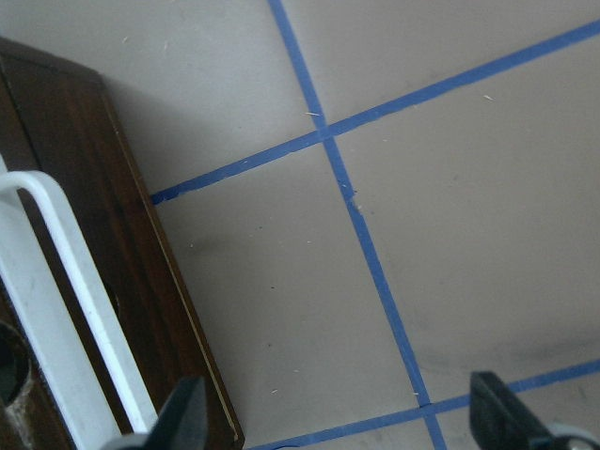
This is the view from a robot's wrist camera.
Given 200mm, is the spot at pixel 194,395 nearer the camera than that?
A) Yes
B) No
A)
Could you check if the spot at pixel 134,411 is closer to the camera than 100mm?
A) No
B) Yes
A)
The spot at pixel 506,413: more than 50mm from the lens or not?
A) No
B) Yes
B)
Depth estimate for the spot at pixel 68,118, please.
A) 163mm
B) 296mm
B)
